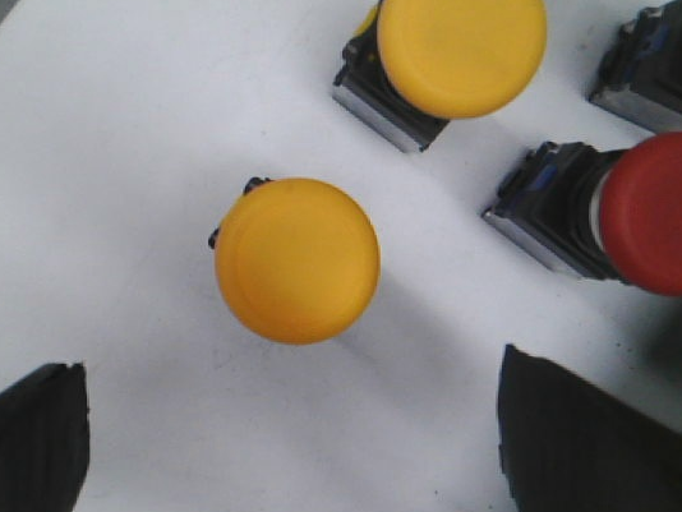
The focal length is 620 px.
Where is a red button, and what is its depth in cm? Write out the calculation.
Position in the image: (650, 199)
Opposite edges: (649, 139), (649, 289)
Size in the image = 289 - 139 = 150 px
True size ≈ 3.5 cm
Distance = focal length * true size / size in the image = 620 * 3.5 / 150 = 14.5 cm
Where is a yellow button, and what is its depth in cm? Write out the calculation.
Position in the image: (295, 248)
Opposite edges: (296, 179), (296, 342)
Size in the image = 342 - 179 = 163 px
True size ≈ 3.7 cm
Distance = focal length * true size / size in the image = 620 * 3.7 / 163 = 14.1 cm
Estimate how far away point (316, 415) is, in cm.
22.1
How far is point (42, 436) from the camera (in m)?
0.092
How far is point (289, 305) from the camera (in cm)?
14.1
